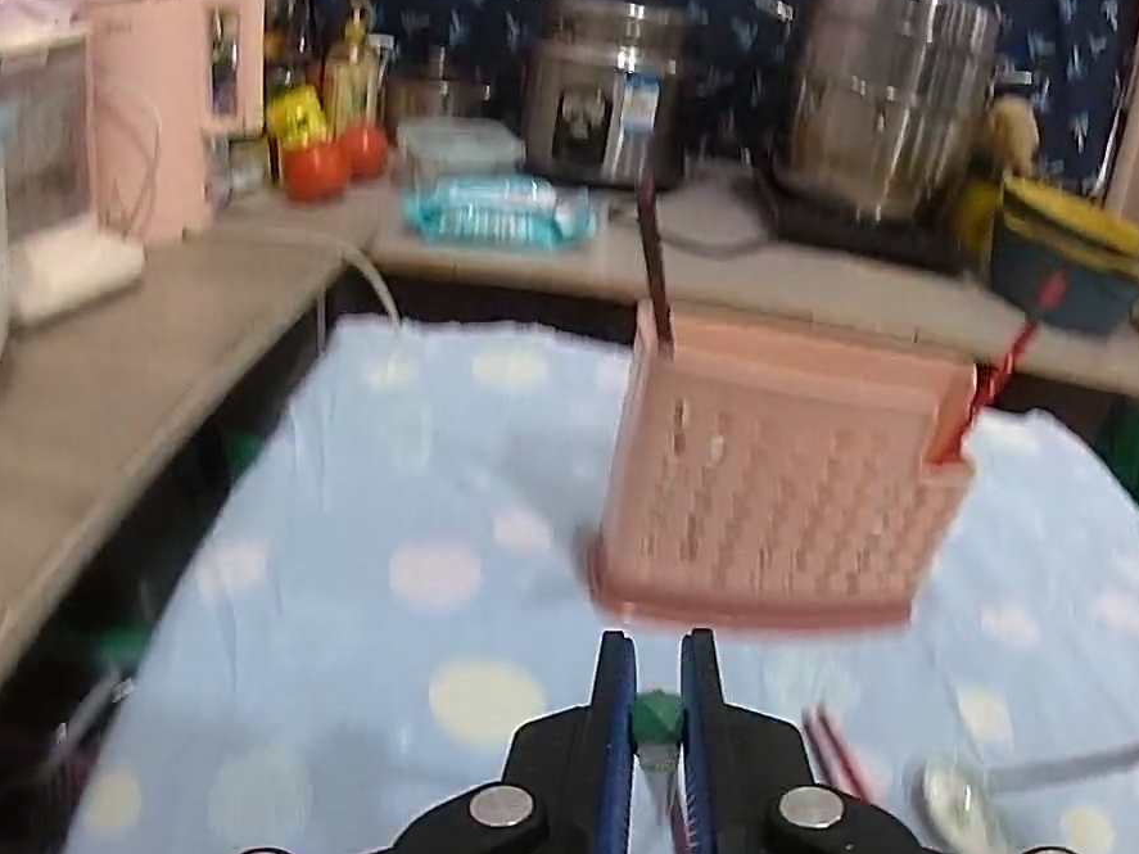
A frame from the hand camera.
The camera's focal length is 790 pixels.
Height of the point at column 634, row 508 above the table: 6.6 cm
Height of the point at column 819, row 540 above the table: 5.9 cm
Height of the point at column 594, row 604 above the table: 0.0 cm
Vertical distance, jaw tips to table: 19.5 cm
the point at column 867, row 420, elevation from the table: 12.9 cm
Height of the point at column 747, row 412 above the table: 12.6 cm
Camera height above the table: 29.5 cm
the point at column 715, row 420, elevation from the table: 11.9 cm
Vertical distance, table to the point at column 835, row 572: 3.9 cm
